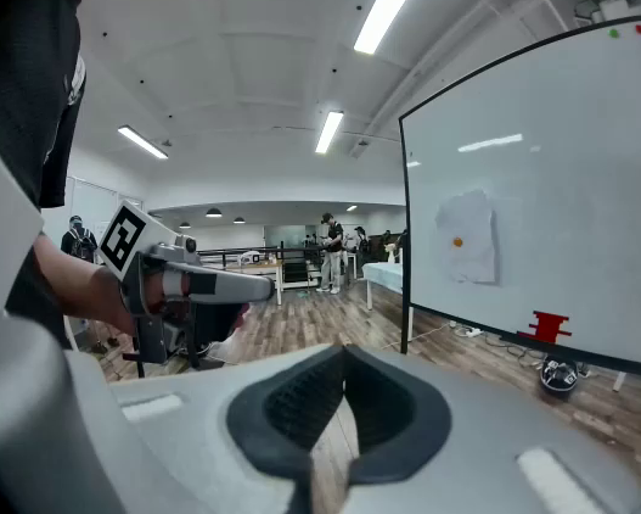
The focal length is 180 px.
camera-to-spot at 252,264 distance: 3.54 m.
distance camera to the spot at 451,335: 1.86 m.
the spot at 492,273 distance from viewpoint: 0.41 m.
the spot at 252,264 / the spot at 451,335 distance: 3.51 m.
